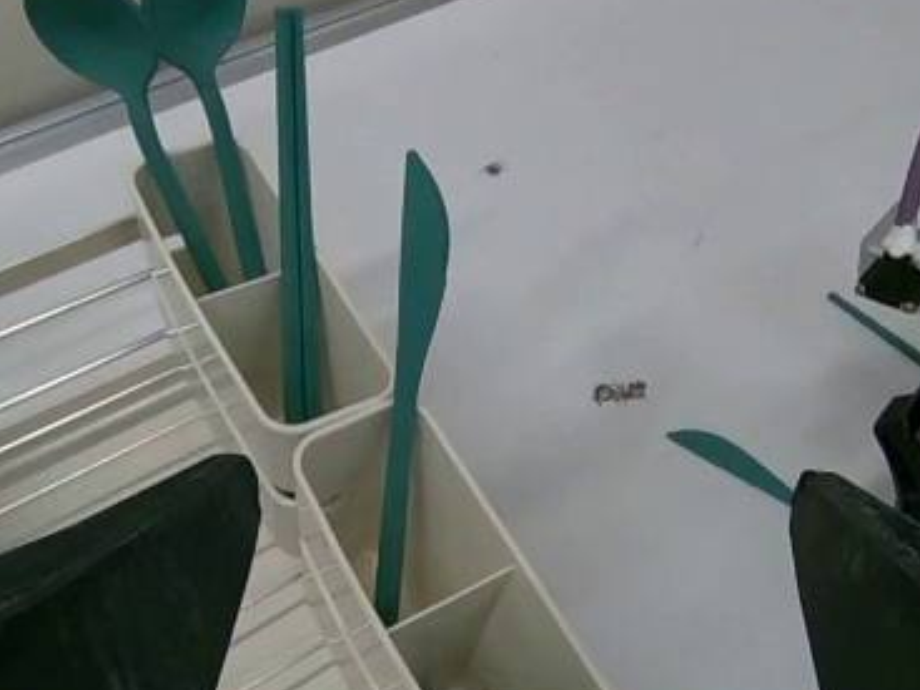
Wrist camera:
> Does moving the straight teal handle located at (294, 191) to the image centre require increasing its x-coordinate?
yes
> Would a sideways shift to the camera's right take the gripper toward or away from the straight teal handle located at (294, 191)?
away from
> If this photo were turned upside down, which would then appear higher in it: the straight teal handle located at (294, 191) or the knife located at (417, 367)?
the knife
